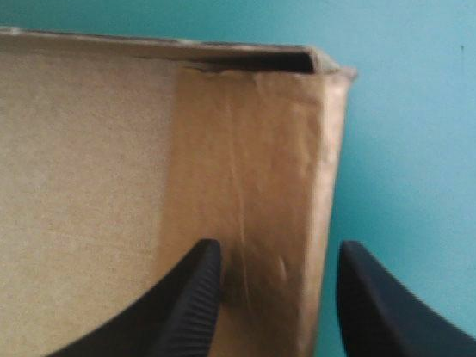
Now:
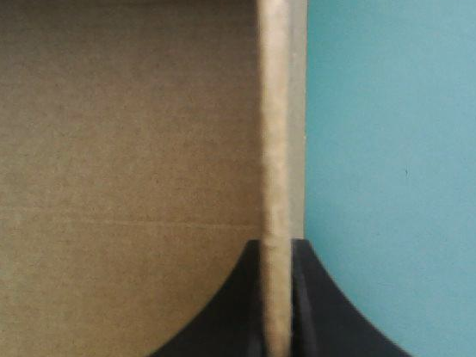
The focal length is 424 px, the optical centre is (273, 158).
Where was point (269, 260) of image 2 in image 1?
moved
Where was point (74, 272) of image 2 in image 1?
out of view
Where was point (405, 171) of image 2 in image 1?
[441, 48]
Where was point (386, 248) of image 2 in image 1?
[402, 198]
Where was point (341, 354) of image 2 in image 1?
on the gripper
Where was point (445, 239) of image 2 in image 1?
out of view
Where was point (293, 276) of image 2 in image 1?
on the gripper
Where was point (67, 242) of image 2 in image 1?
out of view
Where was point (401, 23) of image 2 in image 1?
out of view
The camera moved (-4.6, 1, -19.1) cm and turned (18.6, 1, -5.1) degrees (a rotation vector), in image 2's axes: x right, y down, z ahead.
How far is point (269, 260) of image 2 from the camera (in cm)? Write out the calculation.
Same point in image 1: it moved, so can't triangulate
Depth by eye: about 8.0 cm
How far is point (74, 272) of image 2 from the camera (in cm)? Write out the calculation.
Same point in image 1: out of view, so can't triangulate
Depth by eye: about 18.5 cm
